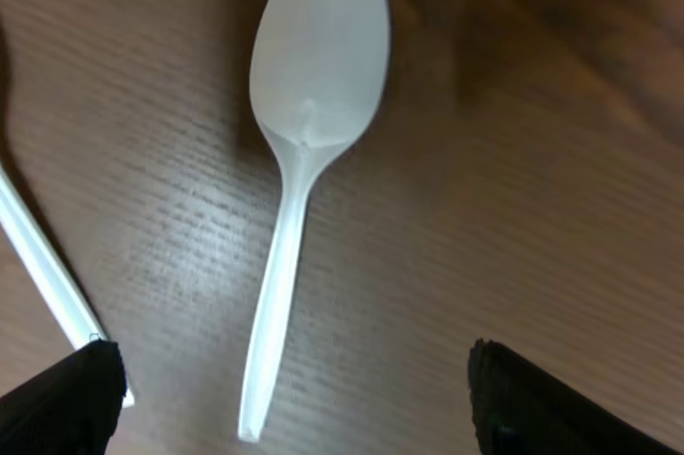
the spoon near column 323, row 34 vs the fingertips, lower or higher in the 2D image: higher
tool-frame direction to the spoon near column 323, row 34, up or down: up
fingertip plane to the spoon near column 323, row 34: 0.068 meters
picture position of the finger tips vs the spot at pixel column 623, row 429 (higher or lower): higher
